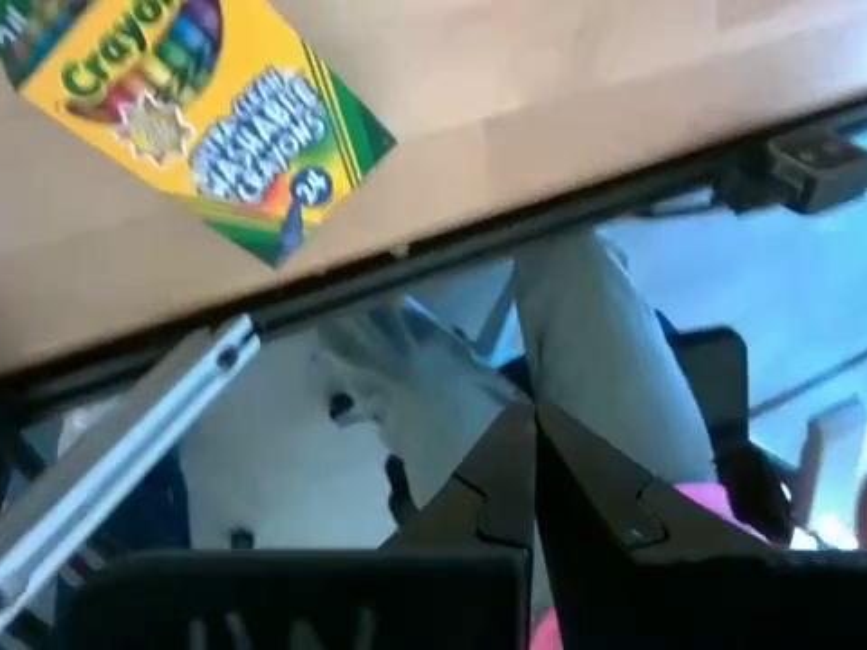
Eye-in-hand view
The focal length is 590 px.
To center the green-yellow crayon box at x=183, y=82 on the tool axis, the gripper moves 4.1 inches to the left and 2.6 inches up.
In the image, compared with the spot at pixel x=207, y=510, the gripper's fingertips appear higher.
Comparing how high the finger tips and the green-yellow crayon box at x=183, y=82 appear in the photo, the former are lower.
